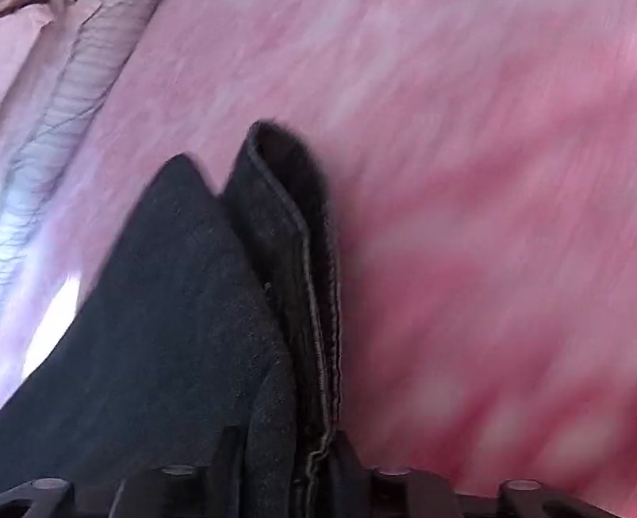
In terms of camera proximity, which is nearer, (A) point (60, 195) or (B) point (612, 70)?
(B) point (612, 70)

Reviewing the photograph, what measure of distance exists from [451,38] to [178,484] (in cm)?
17.4

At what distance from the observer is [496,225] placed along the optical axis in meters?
0.157

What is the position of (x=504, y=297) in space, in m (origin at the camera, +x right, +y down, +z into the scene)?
(0.048, 0.010, 0.148)

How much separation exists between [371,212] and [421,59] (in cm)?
6.2

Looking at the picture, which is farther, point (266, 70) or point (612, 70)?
point (266, 70)

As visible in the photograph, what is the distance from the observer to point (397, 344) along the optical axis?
170mm

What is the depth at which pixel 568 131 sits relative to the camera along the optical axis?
148 millimetres

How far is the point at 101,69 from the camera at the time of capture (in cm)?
68.7

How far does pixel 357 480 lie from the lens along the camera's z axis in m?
0.100

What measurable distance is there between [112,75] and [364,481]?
27.90 inches

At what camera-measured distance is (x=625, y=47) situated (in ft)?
0.457

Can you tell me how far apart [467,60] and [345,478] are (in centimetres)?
14.5

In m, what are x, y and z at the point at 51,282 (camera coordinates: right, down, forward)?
(-0.292, 0.022, 0.605)

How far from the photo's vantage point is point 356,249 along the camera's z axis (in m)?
0.200

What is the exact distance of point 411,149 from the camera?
0.198 m

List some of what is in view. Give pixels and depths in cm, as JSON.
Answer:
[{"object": "pink bed", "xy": [563, 152], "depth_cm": 14.7}]

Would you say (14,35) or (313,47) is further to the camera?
(14,35)
